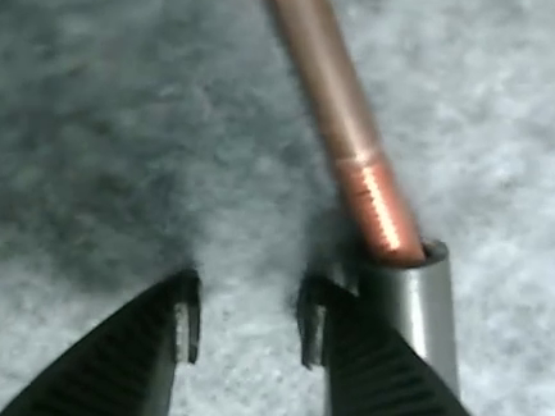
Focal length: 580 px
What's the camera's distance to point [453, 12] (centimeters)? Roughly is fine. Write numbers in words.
ten centimetres
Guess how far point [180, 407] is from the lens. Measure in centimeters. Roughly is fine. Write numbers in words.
twelve centimetres
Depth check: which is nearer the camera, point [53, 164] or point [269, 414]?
point [53, 164]
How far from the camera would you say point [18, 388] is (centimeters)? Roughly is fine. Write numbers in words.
twelve centimetres
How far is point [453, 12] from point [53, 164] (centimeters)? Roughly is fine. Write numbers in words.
eight centimetres
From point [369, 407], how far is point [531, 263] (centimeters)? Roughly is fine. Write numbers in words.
five centimetres
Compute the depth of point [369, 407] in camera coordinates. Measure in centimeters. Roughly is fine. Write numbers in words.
nine centimetres
